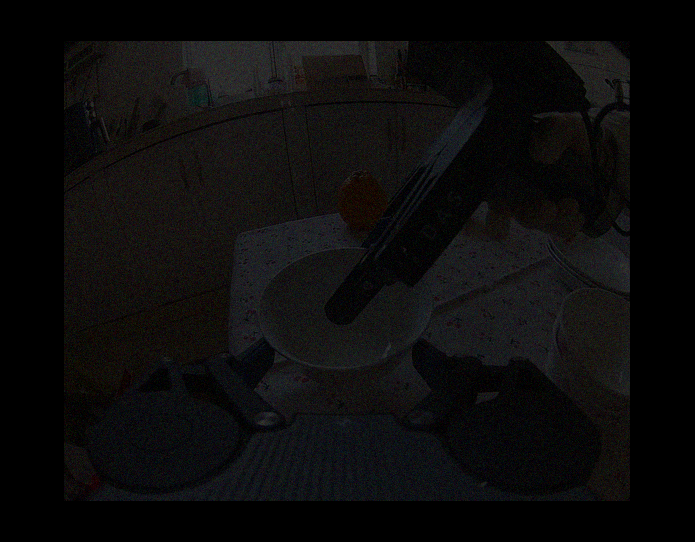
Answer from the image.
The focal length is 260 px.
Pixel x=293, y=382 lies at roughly 0.199 m from the camera.
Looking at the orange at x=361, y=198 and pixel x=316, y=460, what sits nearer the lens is pixel x=316, y=460.
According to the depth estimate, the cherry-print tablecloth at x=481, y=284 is 0.285 m from the camera.
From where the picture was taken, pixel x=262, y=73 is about 1.028 m away.
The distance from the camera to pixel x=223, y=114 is 0.700 m.
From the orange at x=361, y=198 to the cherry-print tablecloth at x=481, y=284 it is 0.212 m.
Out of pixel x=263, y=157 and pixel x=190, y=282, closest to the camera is pixel x=263, y=157.
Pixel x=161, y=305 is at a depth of 1.019 m.
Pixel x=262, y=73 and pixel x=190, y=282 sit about 1.133 m from each other.
